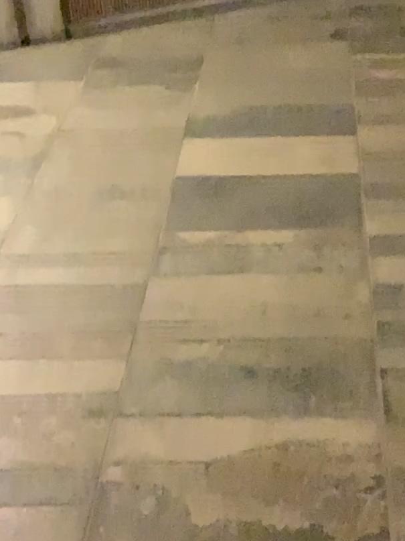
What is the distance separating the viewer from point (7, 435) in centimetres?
241

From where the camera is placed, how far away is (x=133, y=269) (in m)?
2.96

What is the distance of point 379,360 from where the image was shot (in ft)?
8.29

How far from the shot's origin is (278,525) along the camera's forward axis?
211 centimetres

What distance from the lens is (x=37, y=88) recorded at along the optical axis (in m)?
4.12

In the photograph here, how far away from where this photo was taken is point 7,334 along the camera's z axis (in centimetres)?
274

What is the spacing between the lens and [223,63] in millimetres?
4223

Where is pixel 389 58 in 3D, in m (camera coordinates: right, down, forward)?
(0.74, -0.84, 4.14)

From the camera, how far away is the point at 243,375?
252 cm

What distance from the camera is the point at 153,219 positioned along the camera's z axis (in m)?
3.18

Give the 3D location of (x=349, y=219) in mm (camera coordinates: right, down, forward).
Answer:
(430, -150, 3098)
